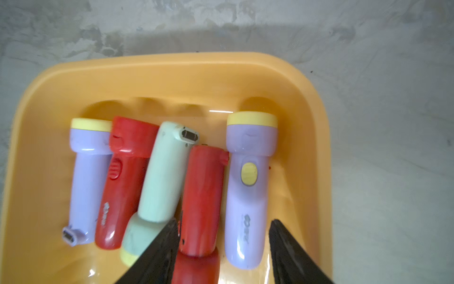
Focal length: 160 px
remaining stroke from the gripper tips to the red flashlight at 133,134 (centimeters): 7.4
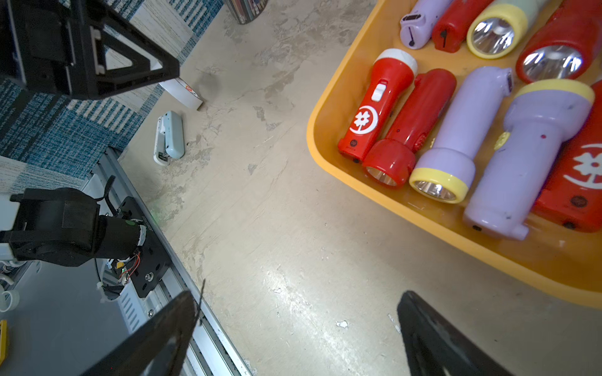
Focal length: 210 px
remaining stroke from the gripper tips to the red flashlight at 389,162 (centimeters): 13.8
